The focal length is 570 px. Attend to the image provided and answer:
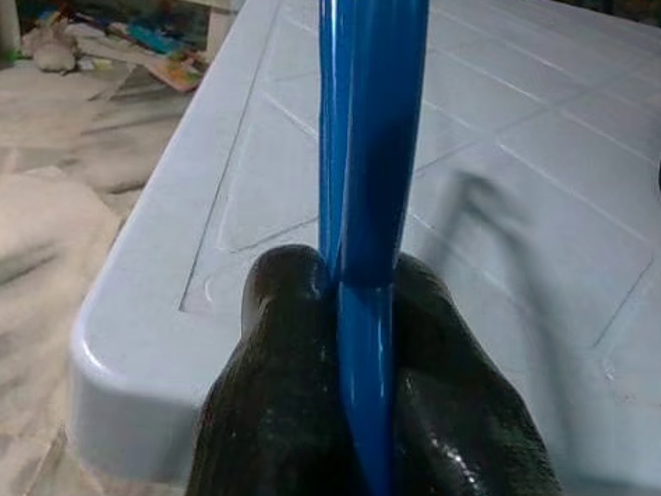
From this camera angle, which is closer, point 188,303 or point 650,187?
point 188,303

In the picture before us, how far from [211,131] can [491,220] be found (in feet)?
0.453

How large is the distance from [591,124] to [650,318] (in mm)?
215

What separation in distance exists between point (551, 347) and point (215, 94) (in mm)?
206

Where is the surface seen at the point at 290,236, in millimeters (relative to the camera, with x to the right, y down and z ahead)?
(-16, -5, 217)

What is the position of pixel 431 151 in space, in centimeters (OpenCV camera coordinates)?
(5.4, -5.3, 31.0)

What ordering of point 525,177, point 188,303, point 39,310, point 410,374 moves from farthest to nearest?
point 39,310 > point 525,177 > point 188,303 > point 410,374

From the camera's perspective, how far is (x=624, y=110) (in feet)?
1.488

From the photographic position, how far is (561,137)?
0.377 meters

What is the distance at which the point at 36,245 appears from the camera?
1219 millimetres

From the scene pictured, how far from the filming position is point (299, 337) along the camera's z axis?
0.218 feet

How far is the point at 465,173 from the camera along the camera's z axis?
299 millimetres

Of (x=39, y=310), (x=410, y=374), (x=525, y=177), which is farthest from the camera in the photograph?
(x=39, y=310)

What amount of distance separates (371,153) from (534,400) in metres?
0.148

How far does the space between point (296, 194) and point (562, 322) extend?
11.7 centimetres

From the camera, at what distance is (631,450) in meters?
0.178

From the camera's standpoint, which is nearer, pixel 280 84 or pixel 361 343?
pixel 361 343

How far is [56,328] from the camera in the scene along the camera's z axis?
3.502 ft

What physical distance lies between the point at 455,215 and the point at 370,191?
207mm

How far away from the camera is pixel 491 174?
12.01 inches

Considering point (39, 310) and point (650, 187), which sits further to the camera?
point (39, 310)

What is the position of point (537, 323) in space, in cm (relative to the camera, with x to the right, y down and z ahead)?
(7.7, 2.8, 21.5)

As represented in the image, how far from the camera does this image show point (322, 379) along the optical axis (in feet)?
0.204
